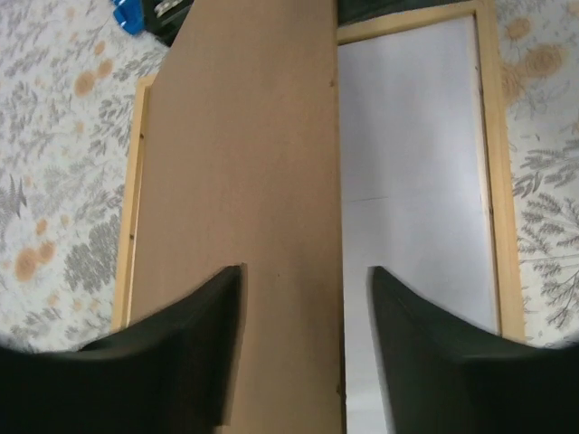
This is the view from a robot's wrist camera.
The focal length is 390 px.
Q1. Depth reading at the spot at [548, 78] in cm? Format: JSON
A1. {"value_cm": 31.5}

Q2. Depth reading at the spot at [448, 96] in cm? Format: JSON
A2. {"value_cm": 34.7}

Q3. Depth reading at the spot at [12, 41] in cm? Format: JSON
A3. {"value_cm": 66.9}

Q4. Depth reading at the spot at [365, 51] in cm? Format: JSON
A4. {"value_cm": 39.1}

